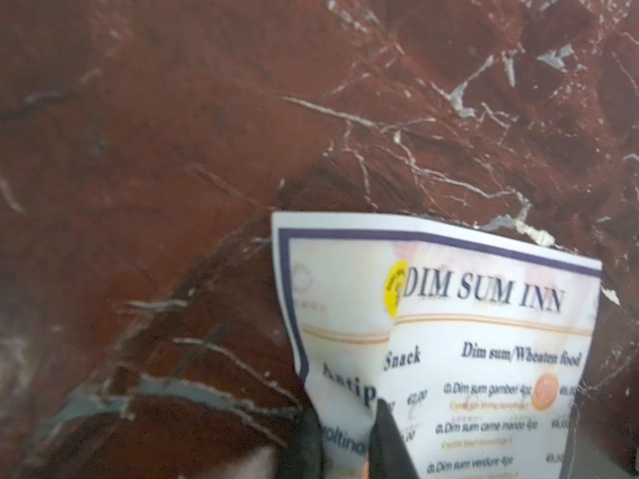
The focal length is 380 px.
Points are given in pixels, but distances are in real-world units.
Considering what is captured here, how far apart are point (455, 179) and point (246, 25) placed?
0.230 feet

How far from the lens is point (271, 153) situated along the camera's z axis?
0.293ft

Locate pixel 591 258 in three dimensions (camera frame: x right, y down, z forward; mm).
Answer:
(106, 7, 140)

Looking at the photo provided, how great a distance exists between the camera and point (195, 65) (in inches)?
3.15

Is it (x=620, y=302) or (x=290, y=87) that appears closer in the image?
(x=290, y=87)

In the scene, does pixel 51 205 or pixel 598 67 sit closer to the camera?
pixel 51 205

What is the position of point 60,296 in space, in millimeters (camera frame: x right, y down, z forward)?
(-51, 10, 80)

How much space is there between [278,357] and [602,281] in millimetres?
132

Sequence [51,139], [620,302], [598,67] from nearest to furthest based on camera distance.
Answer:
1. [51,139]
2. [598,67]
3. [620,302]

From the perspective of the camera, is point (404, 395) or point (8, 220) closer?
point (8, 220)

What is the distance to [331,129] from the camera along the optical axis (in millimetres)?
94

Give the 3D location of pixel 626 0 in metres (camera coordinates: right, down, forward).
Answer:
(0.113, -0.082, 0.124)

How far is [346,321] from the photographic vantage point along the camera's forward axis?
0.318 ft

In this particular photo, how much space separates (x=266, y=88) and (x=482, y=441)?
126 millimetres

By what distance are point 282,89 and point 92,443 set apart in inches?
3.29

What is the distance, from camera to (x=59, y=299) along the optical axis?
80mm

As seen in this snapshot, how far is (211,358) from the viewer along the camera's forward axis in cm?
9.4

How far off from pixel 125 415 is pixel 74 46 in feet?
0.238

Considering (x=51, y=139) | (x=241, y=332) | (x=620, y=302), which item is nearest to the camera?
(x=51, y=139)

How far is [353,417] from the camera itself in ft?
0.318

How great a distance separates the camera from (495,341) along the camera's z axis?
0.125 metres

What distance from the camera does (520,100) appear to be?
0.114m

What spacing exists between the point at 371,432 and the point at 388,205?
0.052 meters
